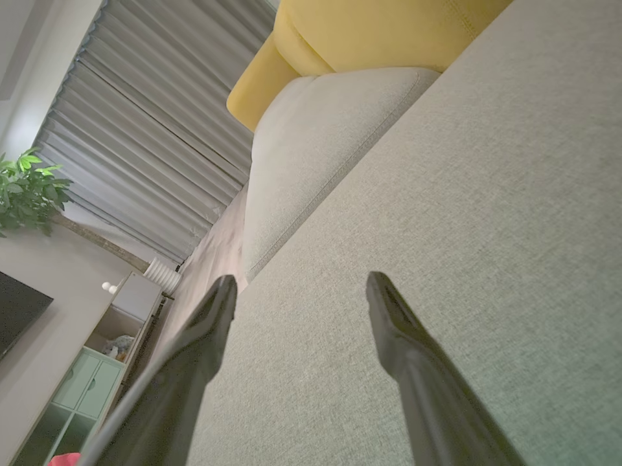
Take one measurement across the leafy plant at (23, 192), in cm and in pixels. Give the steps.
Actual span ≈ 68.1 cm
Endpoints: (22, 154), (25, 226)
Span in the image = √((25 - 22)² + (226 - 154)²) = 72 px
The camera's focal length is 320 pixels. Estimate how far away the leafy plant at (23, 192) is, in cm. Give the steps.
Depth = focal length · actual span / span in the image = 320 · 68.1 / 72 = 302.7 cm
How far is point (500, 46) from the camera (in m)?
0.30
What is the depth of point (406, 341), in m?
0.08
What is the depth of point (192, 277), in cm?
311.2
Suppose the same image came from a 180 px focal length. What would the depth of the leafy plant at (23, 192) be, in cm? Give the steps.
Depth = focal length · actual span / span in the image = 180 · 68.1 / 72 = 170.2 cm
